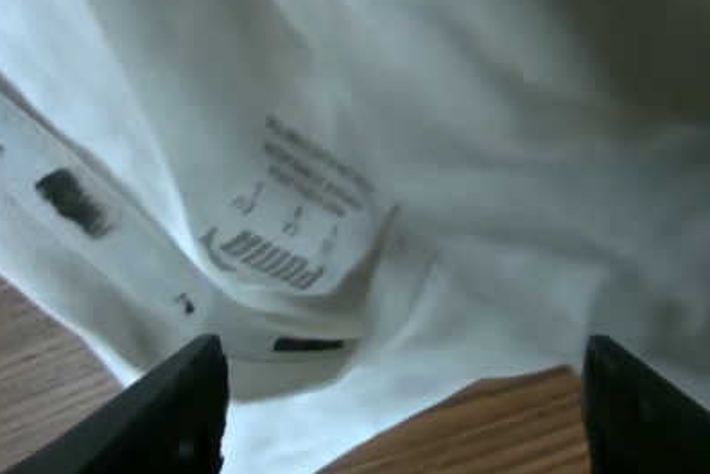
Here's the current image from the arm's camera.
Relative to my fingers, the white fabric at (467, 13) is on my right.
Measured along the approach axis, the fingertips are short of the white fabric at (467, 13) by 54 millimeters.
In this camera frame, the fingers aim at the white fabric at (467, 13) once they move up.
